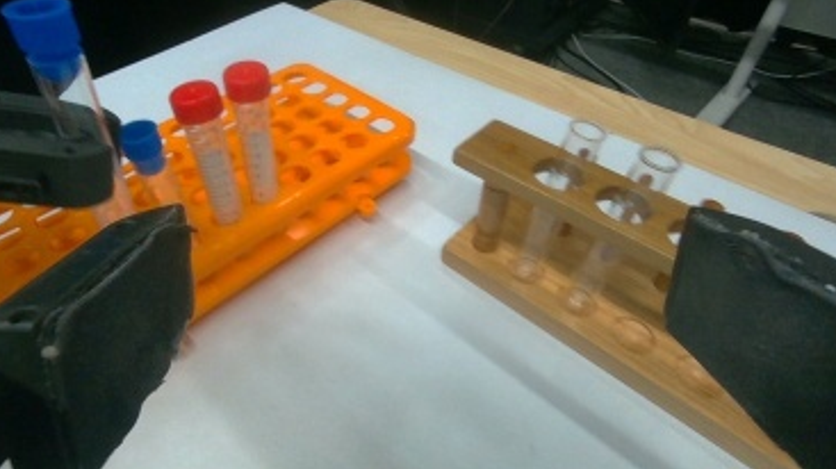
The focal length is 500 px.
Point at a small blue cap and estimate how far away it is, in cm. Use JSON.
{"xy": [137, 135], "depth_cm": 19.8}
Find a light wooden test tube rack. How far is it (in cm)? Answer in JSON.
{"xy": [618, 335], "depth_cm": 23.9}
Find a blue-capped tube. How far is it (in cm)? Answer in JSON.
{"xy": [37, 14], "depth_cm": 13.4}
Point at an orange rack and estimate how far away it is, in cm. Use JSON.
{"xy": [342, 135], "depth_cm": 30.8}
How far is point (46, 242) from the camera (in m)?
0.249
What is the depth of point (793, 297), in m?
0.064
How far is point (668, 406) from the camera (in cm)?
22.3
